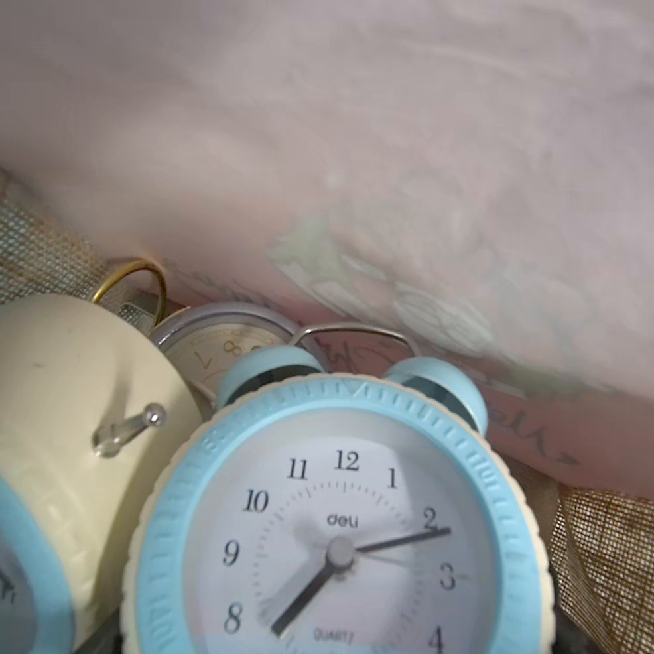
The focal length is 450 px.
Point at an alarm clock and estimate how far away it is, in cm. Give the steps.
Position in the image: (340, 620)
Edge pixels: (129, 559), (546, 559)
Size in pixels = 546 − 129 = 417 px
Physical size ≈ 8.0 cm
Depth = focal length × physical size / size in pixels = 450 × 8.0 / 417 = 8.6 cm
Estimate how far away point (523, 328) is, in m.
0.12
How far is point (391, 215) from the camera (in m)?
0.10
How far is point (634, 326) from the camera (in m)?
0.10
